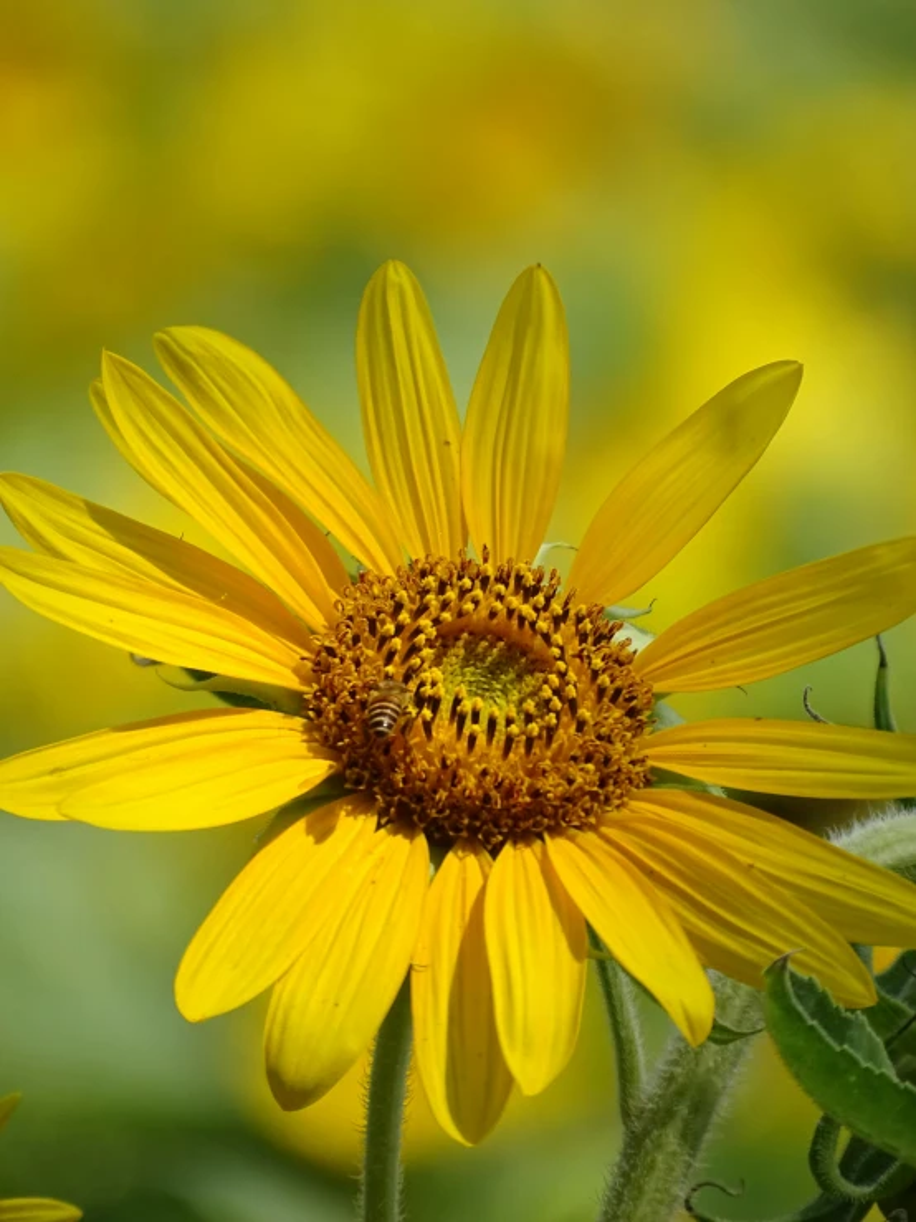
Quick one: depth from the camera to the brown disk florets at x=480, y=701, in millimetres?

About 330 millimetres.

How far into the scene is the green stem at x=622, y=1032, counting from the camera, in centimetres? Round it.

30 centimetres.

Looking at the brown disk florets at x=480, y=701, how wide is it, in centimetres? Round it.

4 centimetres wide.

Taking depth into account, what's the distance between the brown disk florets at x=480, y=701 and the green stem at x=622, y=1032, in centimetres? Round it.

I get 5 centimetres.

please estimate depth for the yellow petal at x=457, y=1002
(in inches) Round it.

It's roughly 11 inches from the lens.

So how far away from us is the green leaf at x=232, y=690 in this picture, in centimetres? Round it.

Roughly 32 centimetres.

